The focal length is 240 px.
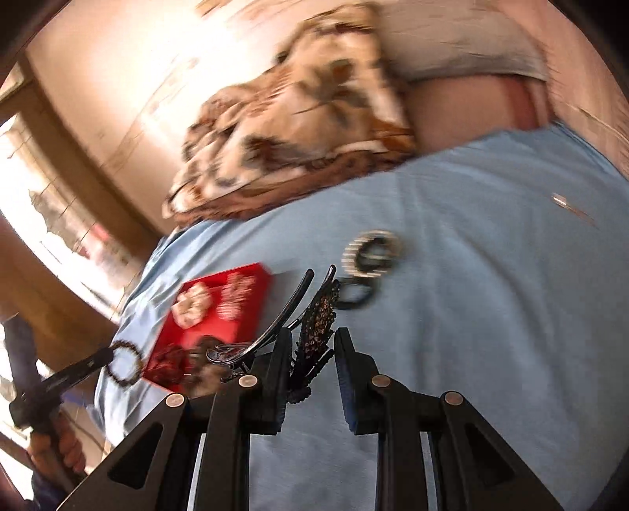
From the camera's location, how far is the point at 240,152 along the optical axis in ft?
1.556

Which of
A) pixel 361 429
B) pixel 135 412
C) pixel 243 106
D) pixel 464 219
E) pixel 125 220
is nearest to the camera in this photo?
pixel 361 429

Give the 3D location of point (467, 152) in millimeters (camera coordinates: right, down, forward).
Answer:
(300, -227, 348)

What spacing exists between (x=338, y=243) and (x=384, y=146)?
0.787 feet

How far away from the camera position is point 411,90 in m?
0.347

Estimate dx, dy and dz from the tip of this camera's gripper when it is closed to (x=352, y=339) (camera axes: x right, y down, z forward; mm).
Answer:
(46, 38, 130)

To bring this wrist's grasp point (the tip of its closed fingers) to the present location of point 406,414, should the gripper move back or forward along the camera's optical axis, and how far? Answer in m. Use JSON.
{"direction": "back", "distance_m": 0.070}

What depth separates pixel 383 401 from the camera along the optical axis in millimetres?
69

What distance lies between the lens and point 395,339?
0.233m

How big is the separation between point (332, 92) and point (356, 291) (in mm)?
365

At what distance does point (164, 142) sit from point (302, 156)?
82.7 centimetres

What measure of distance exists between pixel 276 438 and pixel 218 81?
98.3 centimetres

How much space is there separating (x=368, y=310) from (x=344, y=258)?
97mm

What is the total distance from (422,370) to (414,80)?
0.491m

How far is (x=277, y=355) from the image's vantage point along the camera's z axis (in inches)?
3.65

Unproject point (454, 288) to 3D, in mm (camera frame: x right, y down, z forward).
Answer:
(156, 18, 229)

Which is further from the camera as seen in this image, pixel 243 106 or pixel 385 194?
pixel 243 106

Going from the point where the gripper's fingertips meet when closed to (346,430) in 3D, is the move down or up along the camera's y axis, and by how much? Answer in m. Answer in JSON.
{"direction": "down", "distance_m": 0.114}

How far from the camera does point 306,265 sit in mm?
375

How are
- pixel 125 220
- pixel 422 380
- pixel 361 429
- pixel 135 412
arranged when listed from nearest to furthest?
pixel 361 429
pixel 422 380
pixel 135 412
pixel 125 220

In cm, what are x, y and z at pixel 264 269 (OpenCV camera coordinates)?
(-7.4, -0.4, 38.9)

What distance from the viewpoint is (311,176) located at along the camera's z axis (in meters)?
0.496

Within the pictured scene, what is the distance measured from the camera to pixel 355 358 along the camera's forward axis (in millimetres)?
92

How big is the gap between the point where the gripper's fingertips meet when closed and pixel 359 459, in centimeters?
14.4

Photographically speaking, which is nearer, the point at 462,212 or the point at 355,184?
the point at 462,212

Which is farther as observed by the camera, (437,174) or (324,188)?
(324,188)

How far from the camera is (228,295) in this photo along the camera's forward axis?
0.369 m
